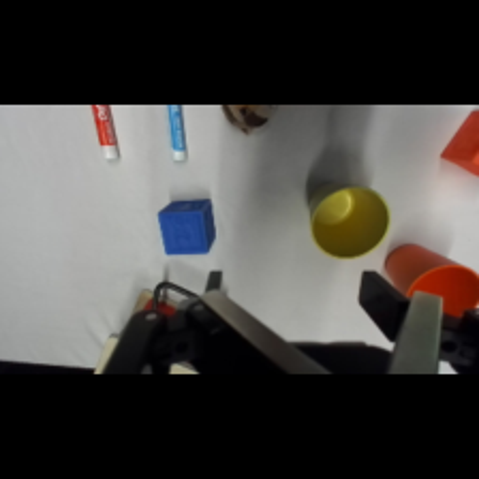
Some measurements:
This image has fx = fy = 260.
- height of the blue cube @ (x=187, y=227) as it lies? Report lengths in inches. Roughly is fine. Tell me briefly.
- Its top is 2 inches up.
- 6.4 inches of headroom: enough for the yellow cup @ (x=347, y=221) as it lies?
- Yes
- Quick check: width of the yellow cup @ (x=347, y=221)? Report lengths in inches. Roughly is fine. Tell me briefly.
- Something like 4 inches.
